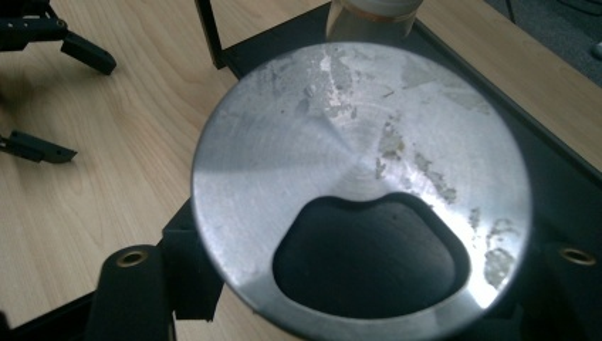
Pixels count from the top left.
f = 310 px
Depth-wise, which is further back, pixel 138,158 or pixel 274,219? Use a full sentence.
Of pixel 138,158 and pixel 274,219, the more distant from the viewpoint is pixel 138,158.
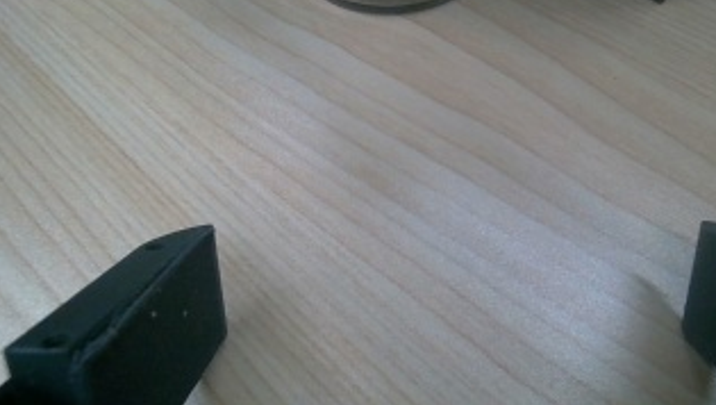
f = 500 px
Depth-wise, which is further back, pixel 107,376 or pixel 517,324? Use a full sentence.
Of pixel 107,376 and pixel 517,324, the more distant from the viewpoint is pixel 517,324.
